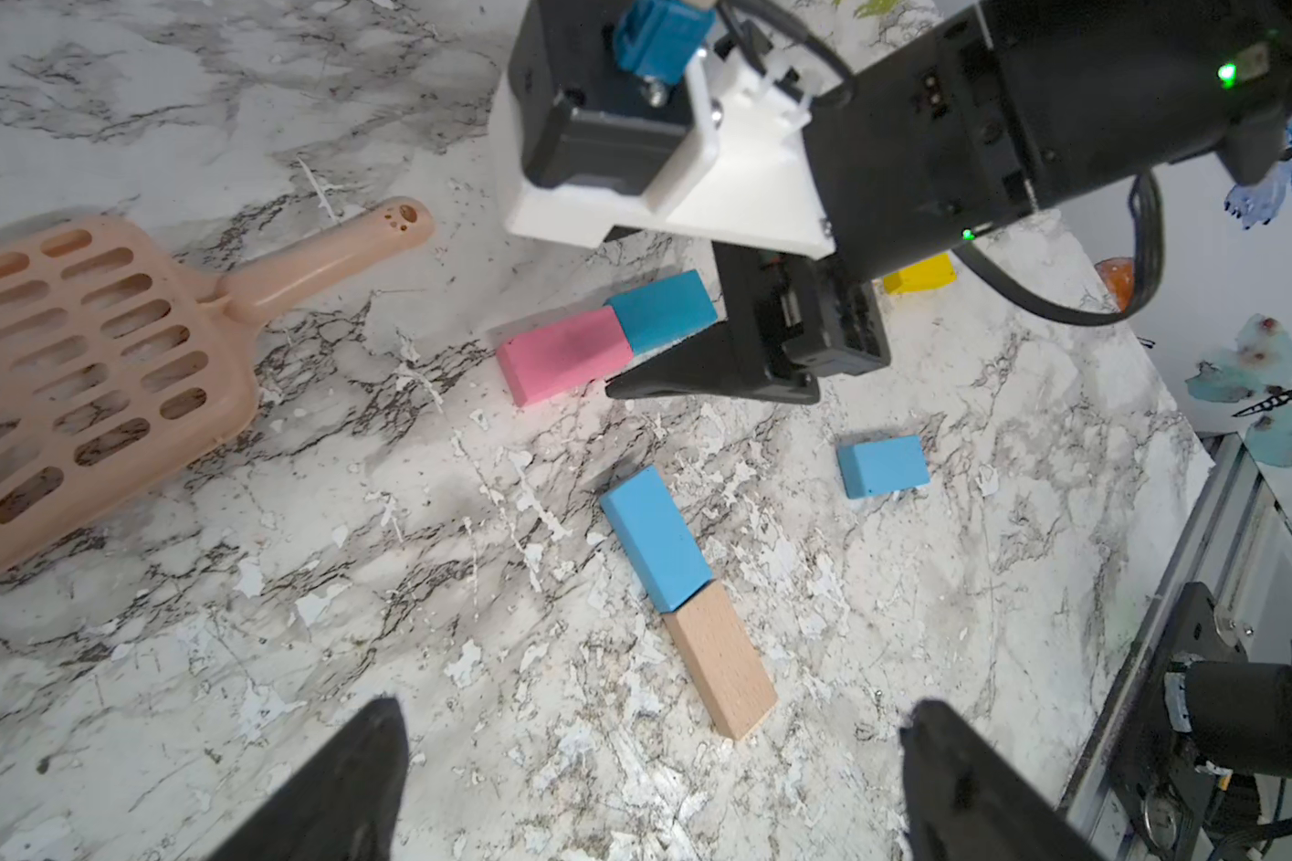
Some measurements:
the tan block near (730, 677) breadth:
32 millimetres
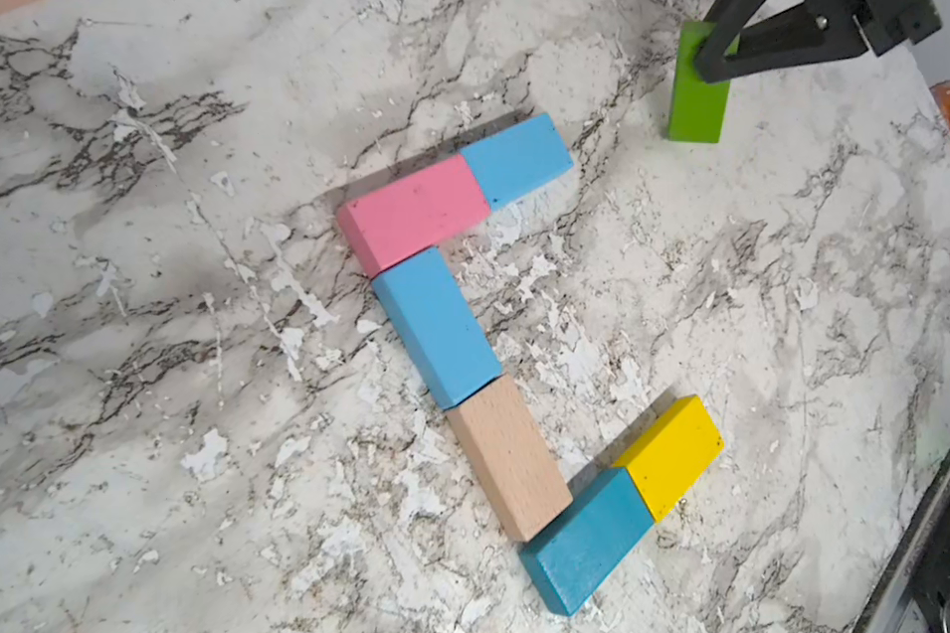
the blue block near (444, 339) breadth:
31 millimetres
